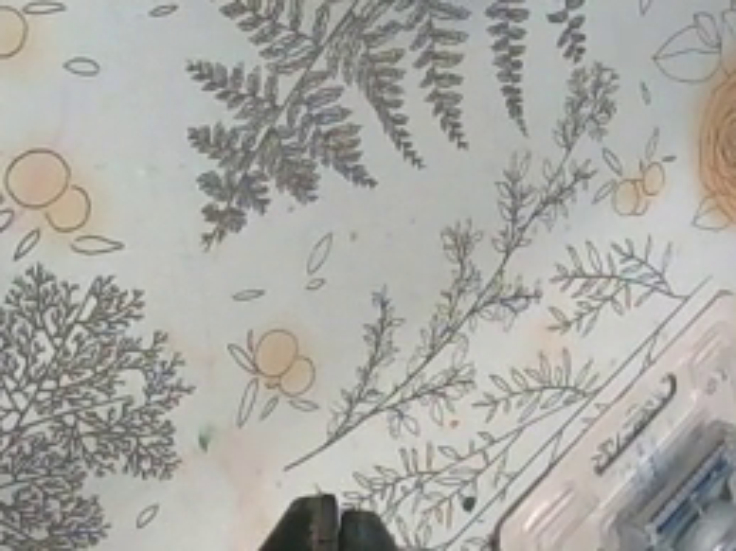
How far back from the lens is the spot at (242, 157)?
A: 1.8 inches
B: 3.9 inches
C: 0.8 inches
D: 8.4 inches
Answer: D
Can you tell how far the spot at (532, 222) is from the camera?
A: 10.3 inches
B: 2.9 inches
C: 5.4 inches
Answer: A
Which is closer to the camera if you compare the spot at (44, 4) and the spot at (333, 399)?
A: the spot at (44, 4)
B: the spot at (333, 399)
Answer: A
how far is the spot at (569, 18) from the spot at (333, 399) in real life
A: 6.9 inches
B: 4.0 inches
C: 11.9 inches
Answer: B
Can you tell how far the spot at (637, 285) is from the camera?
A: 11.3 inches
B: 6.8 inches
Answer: A
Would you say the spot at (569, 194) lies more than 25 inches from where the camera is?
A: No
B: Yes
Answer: A
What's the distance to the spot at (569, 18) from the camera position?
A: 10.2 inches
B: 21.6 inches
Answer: A
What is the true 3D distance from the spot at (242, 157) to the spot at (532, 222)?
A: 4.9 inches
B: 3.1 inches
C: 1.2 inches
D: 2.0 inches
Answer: B
